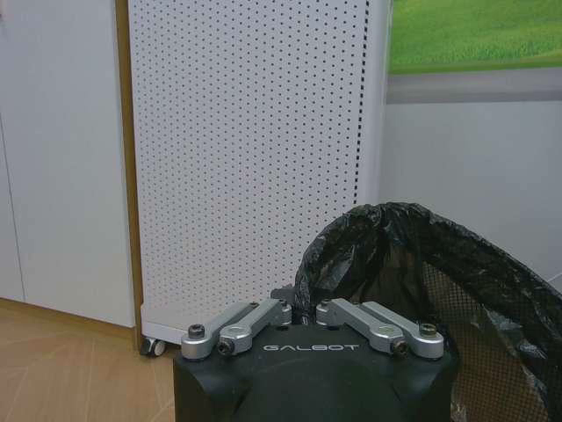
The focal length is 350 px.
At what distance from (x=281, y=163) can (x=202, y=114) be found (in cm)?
20.4

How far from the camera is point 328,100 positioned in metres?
0.634

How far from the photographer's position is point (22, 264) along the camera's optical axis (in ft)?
3.233

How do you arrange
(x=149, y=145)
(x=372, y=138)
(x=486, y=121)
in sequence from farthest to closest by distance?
(x=486, y=121), (x=149, y=145), (x=372, y=138)

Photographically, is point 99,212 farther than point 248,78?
Yes

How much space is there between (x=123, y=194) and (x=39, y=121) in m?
0.301

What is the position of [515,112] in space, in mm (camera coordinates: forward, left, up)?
(896, -610, 270)

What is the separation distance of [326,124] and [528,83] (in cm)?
61.8

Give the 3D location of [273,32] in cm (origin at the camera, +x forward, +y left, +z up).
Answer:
(64.8, 1.8, 34.4)

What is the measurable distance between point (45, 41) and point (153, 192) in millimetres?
446

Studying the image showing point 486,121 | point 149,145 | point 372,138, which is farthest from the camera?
point 486,121

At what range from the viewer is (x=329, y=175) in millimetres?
657

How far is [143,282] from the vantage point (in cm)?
86.9

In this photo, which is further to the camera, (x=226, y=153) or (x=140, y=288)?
(x=140, y=288)

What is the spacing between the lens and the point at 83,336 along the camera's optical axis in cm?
97.6

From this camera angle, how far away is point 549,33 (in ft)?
2.763

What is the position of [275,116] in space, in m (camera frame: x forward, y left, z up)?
(0.673, 0.015, 0.192)

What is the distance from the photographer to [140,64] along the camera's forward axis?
2.473 feet

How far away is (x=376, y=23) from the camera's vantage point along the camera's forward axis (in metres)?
0.595

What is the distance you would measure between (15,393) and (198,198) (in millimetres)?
585

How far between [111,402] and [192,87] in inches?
27.21

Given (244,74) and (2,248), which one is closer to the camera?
(244,74)

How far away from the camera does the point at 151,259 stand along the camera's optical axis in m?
0.846
